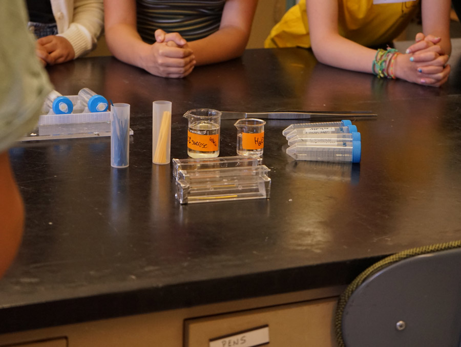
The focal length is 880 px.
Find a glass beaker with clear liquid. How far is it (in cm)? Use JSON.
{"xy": [203, 132], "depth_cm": 134.4}
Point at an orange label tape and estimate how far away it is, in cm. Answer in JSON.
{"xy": [203, 142], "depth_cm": 134.8}
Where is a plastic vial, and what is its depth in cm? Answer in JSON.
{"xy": [327, 152], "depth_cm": 137.3}
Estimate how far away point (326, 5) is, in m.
2.027
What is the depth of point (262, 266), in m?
1.078
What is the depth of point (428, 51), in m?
1.869
